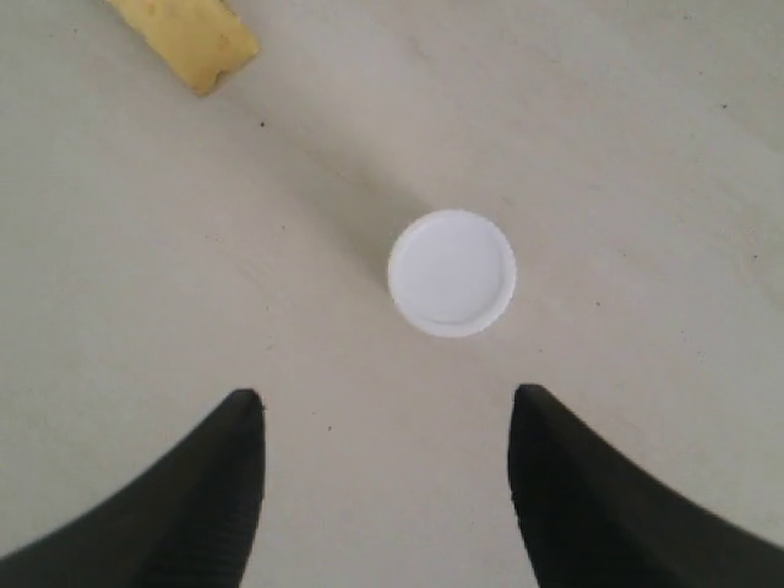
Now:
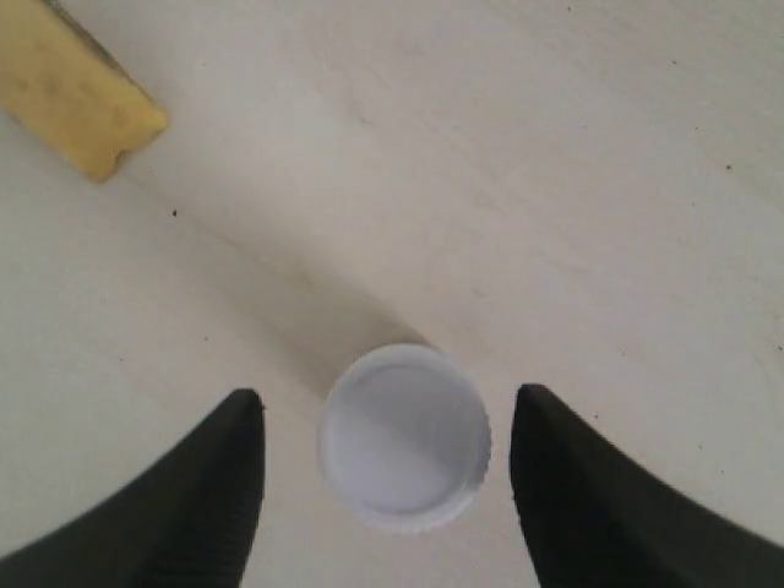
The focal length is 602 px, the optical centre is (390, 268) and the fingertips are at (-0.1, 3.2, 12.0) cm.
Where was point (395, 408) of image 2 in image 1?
[443, 251]
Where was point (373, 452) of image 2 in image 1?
[426, 282]
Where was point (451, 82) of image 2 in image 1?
[495, 25]
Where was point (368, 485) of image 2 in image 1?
[421, 304]
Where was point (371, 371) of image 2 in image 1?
[424, 230]
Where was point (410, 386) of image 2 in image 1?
[456, 236]
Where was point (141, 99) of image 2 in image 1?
[240, 28]
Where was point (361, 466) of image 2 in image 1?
[418, 290]
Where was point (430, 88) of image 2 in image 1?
[477, 30]
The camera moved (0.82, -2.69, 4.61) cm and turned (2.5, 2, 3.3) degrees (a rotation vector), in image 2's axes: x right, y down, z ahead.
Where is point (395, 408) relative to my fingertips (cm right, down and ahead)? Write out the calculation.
Match in image 1: (443, 251)
Lens distortion: small
Corrected for the turn = (443, 251) rotated by (-2.5, -2, -3.3) degrees = (422, 275)
Disparity in y = 275 - 408 = -133 px
Pixels from centre = 275 - 268 = 7 px
Depth = (focal length * move down - pixels from centre * move ahead) / disparity = (602 * (-2.69) - 7 * 4.61) / (-133) = (-1619.38 - 32.27) / (-133) = -1651.65 / (-133) = 12.4 cm
Right of the camera = (x - centre x) * depth / focal length = (395 - 390) * 12.4 / 602 = 0.1 cm
Down from the camera = (y - centre y) * depth / focal length = (408 - 268) * 12.4 / 602 = 2.9 cm
Offset = (right, down, depth) - fingertips = (0.1, 2.9, 12.4) - (-0.1, 3.2, 12.0) = (0.2, -0.3, 0.4) cm
Would the fingertips close on that exact spot? yes
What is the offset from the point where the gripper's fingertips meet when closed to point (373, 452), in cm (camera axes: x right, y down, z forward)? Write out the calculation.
Match in image 1: (426, 282)
Lens distortion: small
Corrected for the turn = (426, 282) rotated by (-2.5, -2, -3.3) degrees = (407, 307)
Disparity in y = 307 - 452 = -145 px
Pixels from centre = 307 - 268 = 39 px
Depth = (focal length * move down - pixels from centre * move ahead) / disparity = (602 * (-2.69) - 39 * 4.61) / (-145) = (-1619.38 - 179.79) / (-145) = -1799.17 / (-145) = 12.4 cm
Right of the camera = (x - centre x) * depth / focal length = (373 - 390) * 12.4 / 602 = -0.4 cm
Down from the camera = (y - centre y) * depth / focal length = (452 - 268) * 12.4 / 602 = 3.8 cm
Offset = (right, down, depth) - fingertips = (-0.4, 3.8, 12.4) - (-0.1, 3.2, 12.0) = (-0.3, 0.6, 0.4) cm
Would the fingertips close on that exact spot? yes
